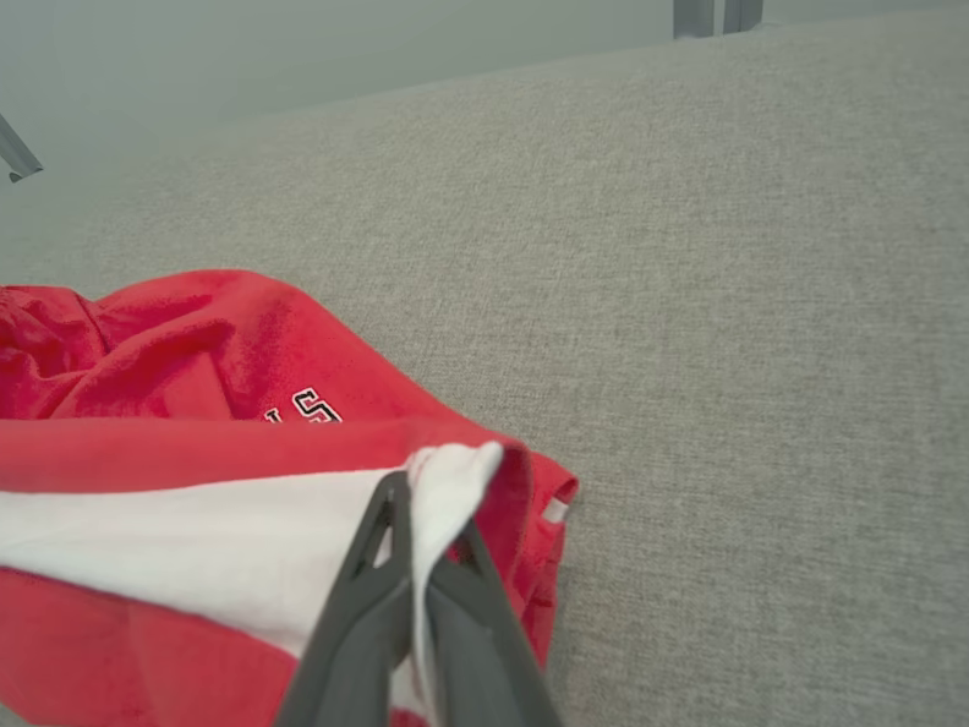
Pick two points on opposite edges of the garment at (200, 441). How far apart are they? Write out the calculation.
Actual span ≈ 15.9 cm
Edges: (46, 724), (287, 284)
Apparent span = sqrt((287 - 46)^2 + (724 - 284)^2) = 502 px
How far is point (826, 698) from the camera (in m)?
0.12
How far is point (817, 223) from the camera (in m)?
0.19
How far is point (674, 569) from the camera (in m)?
0.15
